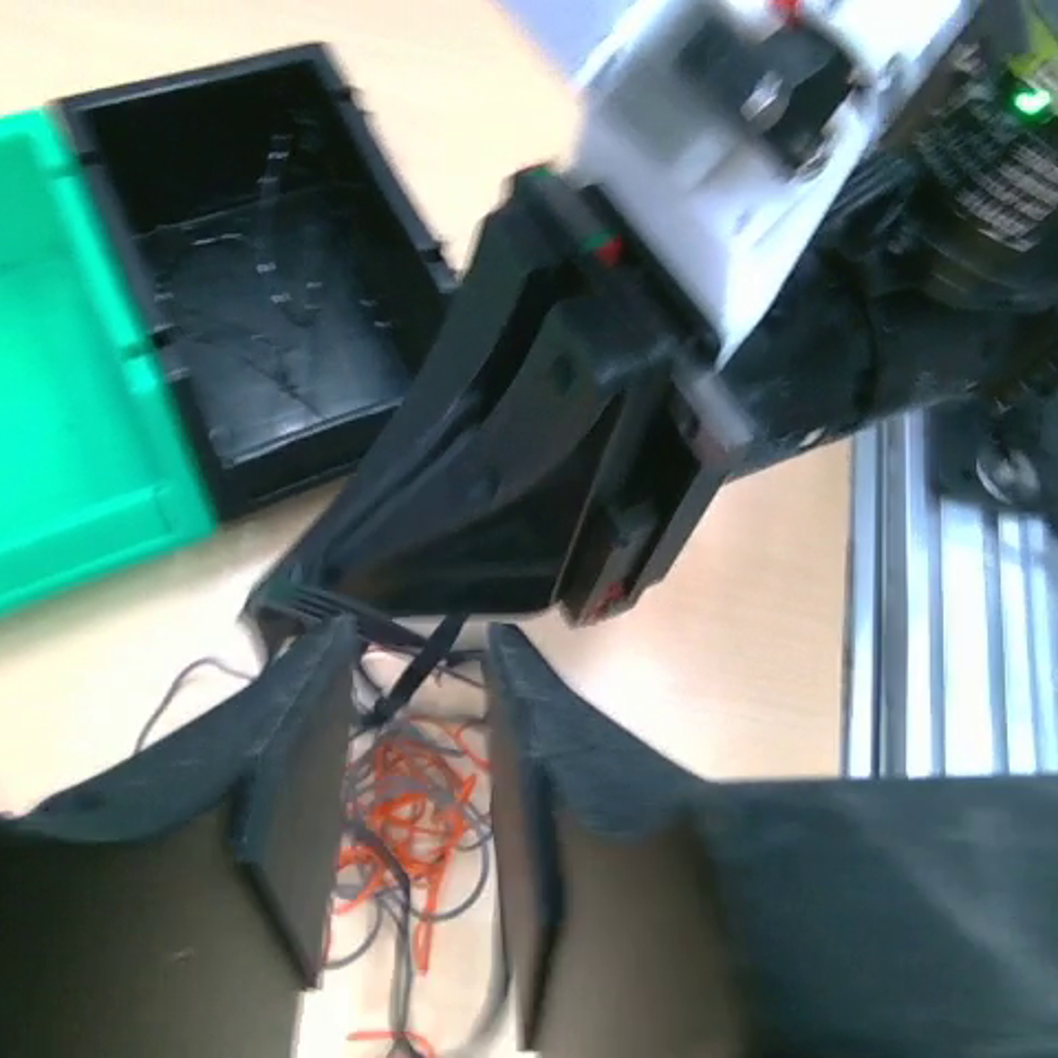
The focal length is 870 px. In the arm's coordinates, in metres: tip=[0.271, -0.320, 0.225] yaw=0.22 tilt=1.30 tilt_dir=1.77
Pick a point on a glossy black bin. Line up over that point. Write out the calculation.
Glossy black bin: pixel (292, 276)
Spot straight below the gripper: (394, 795)
Gap right in the image ~ -0.055 m
Gap up in the image ~ 0.242 m
Image right, in the arm's axes = (cos(yaw), sin(yaw)) = (cos(0.22), sin(0.22)) = (0.976, 0.218)
Image up, in the arm's axes = (-sin(yaw), cos(yaw)) = (-0.218, 0.976)
Move = gap right * image right + gap up * image up = -0.055 * (0.976, 0.218) + 0.242 * (-0.218, 0.976) = (-0.106, 0.224) m
Target = tip + move = (0.271, -0.320) + (-0.106, 0.224) = (0.165, -0.096) m
Distance to move = sqrt((-0.106)**2 + 0.224**2) = 0.248 m
Lined up to begin with (within 0.02 m)? 0.248 >= 0.02, so no
